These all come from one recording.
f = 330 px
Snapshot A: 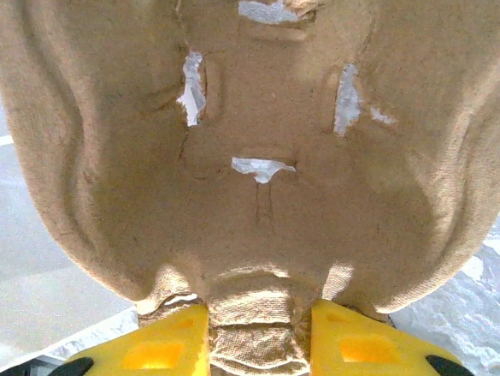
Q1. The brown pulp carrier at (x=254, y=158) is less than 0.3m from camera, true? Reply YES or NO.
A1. YES

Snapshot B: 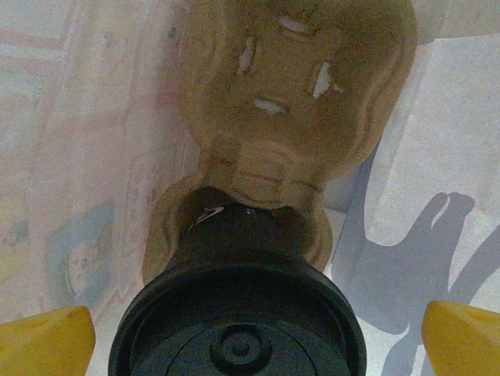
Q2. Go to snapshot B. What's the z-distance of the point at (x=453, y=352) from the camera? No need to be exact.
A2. 0.08m

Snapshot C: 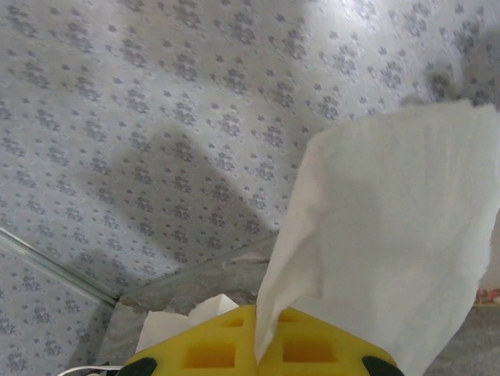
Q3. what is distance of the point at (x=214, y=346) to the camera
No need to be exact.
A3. 0.07m

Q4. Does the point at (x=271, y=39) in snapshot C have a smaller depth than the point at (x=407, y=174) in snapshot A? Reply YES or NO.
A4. NO

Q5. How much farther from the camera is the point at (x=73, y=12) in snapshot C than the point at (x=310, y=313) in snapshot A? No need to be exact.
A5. 0.44m

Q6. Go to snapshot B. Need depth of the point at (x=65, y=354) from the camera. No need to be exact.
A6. 0.08m

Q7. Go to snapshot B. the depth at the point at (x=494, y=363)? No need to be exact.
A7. 0.07m

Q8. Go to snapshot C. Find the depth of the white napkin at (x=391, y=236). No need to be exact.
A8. 0.15m

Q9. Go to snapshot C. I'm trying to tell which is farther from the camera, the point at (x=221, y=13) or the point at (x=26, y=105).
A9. the point at (x=26, y=105)

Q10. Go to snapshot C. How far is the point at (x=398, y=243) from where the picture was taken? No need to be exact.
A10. 0.15m

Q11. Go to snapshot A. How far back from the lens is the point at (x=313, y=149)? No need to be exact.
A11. 0.11m

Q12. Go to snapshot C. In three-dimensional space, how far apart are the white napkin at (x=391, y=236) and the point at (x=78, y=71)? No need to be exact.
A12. 0.61m

